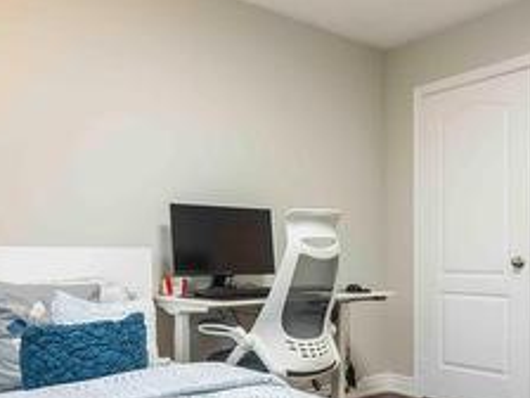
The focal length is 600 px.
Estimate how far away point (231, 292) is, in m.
3.149
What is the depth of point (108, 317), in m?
2.197
